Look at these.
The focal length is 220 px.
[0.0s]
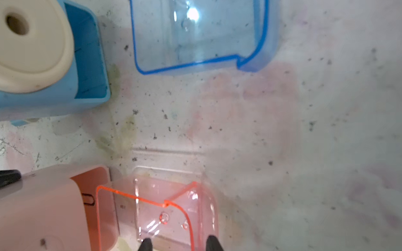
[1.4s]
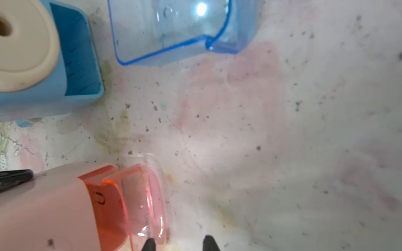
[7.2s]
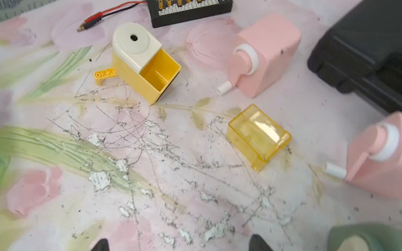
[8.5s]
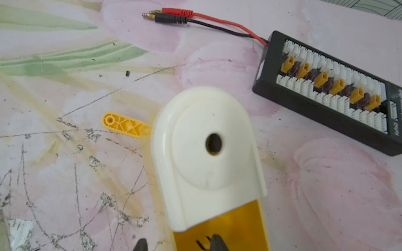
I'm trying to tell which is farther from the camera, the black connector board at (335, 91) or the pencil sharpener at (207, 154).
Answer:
the black connector board
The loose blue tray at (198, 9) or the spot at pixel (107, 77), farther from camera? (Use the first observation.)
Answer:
the spot at pixel (107, 77)
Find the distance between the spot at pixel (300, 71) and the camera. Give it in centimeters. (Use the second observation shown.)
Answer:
8.9 cm
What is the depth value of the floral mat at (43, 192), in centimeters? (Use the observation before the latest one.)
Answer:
24.0 cm
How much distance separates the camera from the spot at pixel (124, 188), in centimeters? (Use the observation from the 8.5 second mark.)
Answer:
14.8 cm
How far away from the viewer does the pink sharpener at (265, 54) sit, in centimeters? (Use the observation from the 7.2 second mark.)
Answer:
25.0 cm
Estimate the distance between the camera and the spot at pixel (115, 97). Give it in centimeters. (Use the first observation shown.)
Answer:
13.8 cm
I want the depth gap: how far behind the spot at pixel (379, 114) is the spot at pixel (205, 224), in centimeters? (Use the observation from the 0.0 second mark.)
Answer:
3.4 cm
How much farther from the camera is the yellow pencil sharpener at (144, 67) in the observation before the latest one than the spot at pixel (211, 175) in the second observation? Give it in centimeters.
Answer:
14.0 cm
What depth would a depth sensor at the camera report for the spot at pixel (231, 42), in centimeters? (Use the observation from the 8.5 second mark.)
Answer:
23.6 cm
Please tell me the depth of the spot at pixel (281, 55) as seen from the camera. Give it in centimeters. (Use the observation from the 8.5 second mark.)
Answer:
22.2 cm
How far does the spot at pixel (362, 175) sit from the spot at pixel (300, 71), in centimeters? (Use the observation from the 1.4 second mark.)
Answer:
4.1 cm
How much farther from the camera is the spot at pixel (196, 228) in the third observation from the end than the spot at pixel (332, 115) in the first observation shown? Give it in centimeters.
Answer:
2.8 cm
